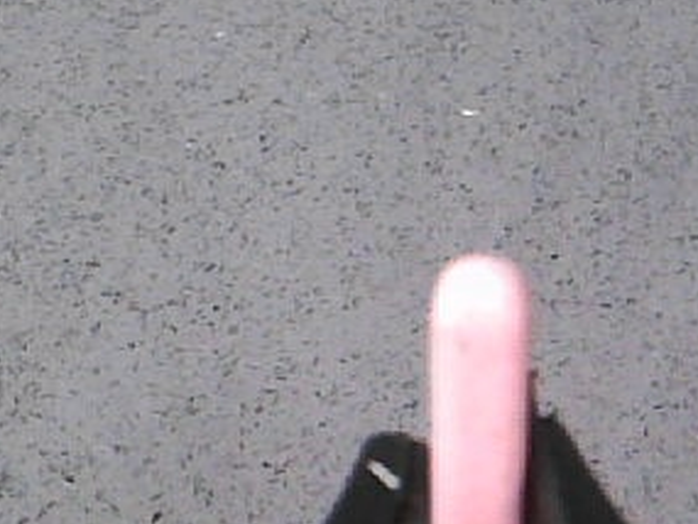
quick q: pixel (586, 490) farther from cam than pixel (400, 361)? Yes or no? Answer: no
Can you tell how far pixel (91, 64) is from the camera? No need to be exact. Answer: around 0.42 m
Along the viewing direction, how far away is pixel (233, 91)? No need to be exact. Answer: around 0.41 m
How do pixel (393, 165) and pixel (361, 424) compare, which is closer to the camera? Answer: pixel (361, 424)
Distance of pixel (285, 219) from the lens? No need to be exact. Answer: around 0.37 m
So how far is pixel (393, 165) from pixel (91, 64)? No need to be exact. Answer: around 0.12 m
